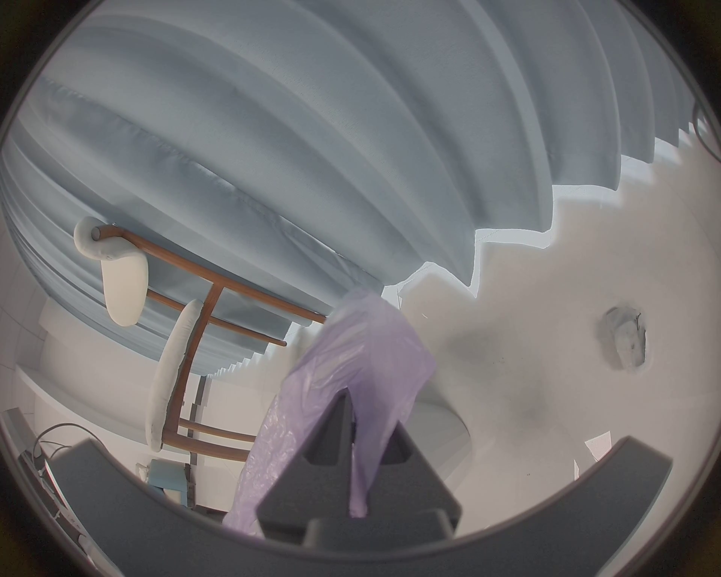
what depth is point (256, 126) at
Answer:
Depth: 204 mm.
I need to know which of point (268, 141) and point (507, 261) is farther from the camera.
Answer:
The more distant is point (507, 261).
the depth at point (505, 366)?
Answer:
Depth: 273 mm.
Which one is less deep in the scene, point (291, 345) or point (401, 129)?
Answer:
Point (401, 129) is closest.
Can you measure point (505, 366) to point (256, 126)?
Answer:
approx 543 mm
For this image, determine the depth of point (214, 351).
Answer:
It's 959 mm away.
